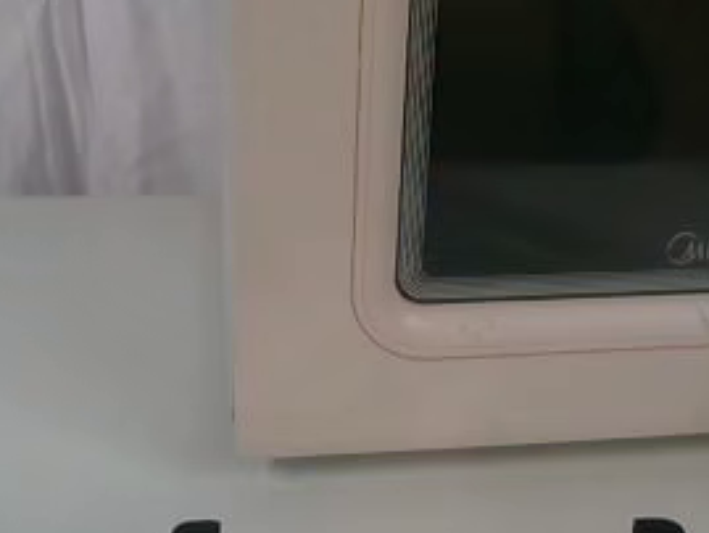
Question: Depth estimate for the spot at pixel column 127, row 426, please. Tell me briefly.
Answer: That's 432 mm.

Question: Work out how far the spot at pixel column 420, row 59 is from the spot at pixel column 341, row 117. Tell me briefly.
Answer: Roughly 30 mm.

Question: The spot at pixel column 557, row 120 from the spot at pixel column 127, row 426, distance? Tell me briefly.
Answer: That's roughly 215 mm.

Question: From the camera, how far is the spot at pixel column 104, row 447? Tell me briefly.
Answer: Roughly 419 mm from the viewpoint.

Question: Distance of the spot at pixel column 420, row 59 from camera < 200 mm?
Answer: No.

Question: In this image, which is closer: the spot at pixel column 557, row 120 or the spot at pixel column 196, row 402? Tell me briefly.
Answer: The spot at pixel column 557, row 120 sits closer.

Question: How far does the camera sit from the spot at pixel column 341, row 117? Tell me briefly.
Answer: It's 322 mm away.

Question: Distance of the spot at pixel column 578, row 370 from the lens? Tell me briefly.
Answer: It's roughly 376 mm from the lens.

